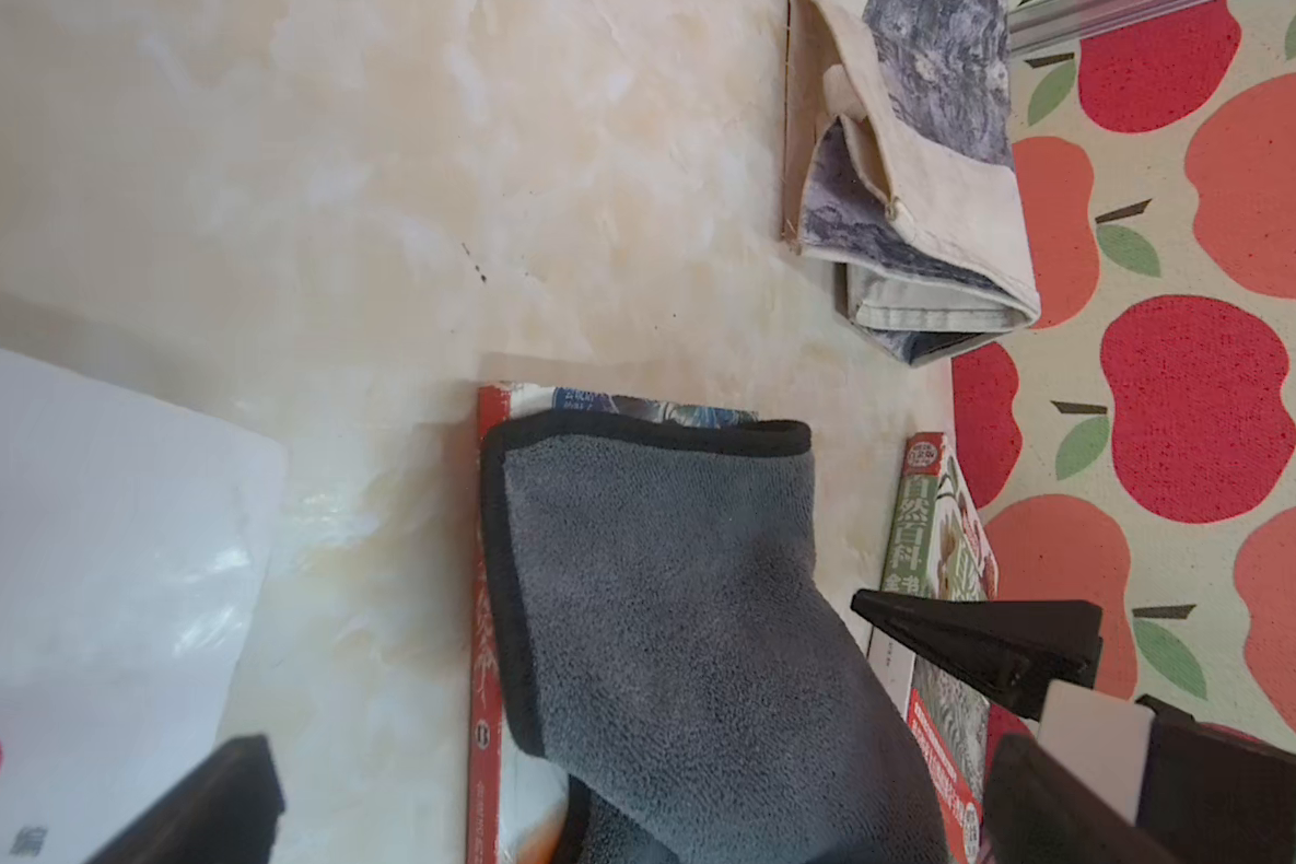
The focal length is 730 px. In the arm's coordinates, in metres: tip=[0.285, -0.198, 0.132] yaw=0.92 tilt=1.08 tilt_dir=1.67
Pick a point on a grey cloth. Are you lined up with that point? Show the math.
Grey cloth: pixel (673, 675)
Where the gripper would land if lowered straight down: (205, 651)
Gap right in the picture ≈ 0.110 m
Gap up in the picture ≈ -0.018 m
Picture right, in the arm's axes = (cos(yaw), sin(yaw)) = (cos(0.92), sin(0.92)) = (0.606, 0.796)
Picture up, in the arm's axes = (-sin(yaw), cos(yaw)) = (-0.796, 0.606)
Move = gap right × picture right + gap up × picture up = 0.110 × (0.606, 0.796) + (-0.018) × (-0.796, 0.606) = (0.081, 0.077) m
Target = tip + move = (0.285, -0.198) + (0.081, 0.077) = (0.366, -0.121) m
Distance to move = √(0.081² + 0.077²) = 0.112 m
Lined up (within 0.02 m)? 0.112 ≥ 0.02, so no
